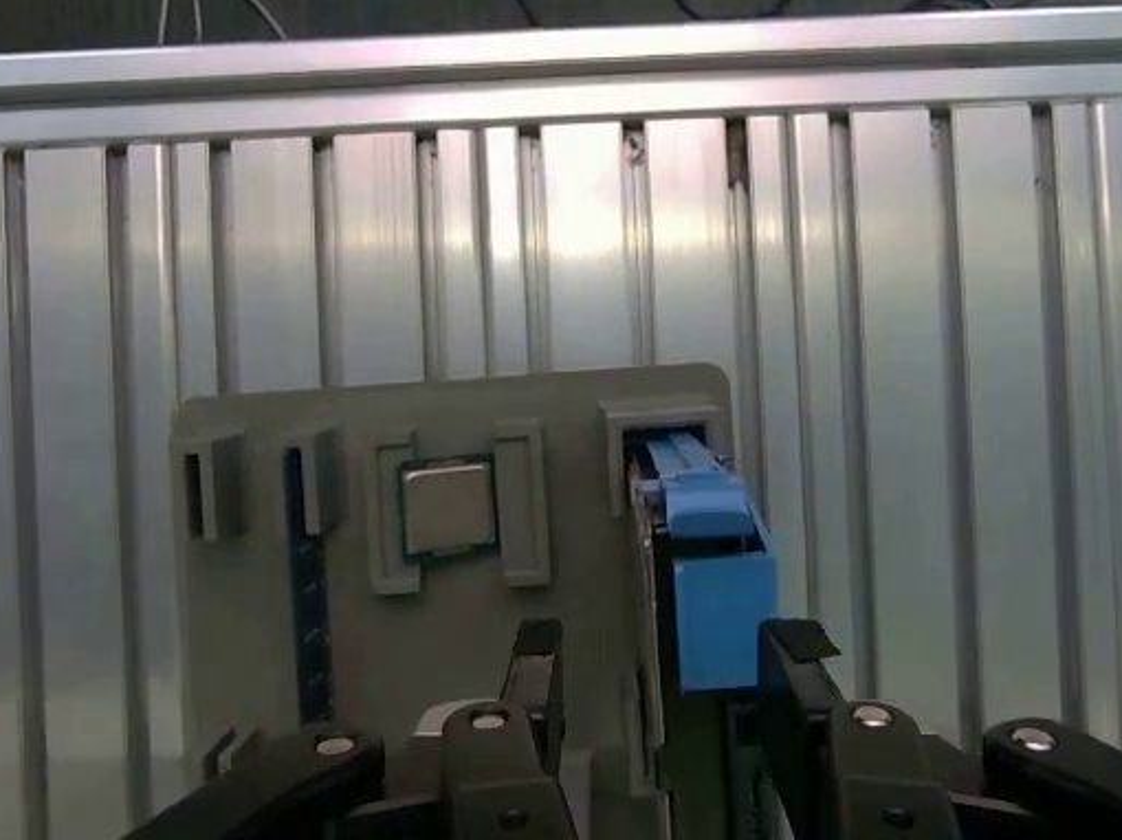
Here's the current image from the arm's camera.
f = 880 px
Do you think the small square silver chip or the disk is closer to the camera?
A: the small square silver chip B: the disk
B
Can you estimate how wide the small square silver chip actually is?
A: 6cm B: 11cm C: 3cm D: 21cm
C
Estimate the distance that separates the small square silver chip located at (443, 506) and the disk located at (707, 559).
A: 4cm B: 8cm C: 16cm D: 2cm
C
